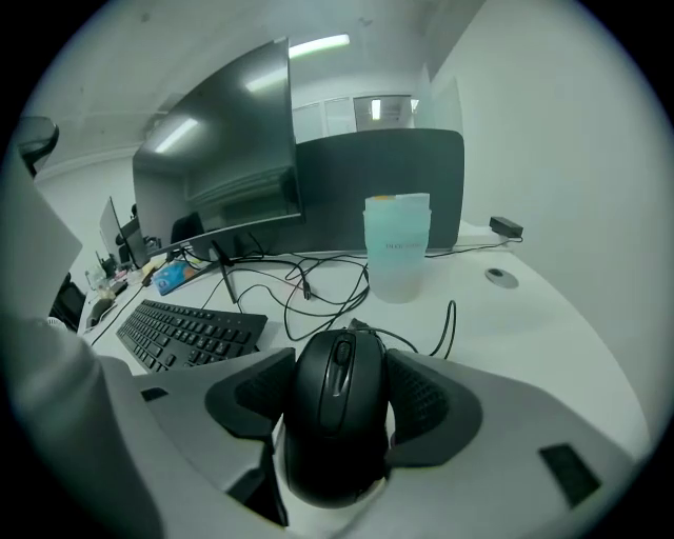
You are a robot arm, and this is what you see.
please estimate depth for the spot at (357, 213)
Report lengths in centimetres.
36.6cm.
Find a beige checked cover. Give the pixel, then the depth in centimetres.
I can't answer that: there isn't a beige checked cover in the photo.
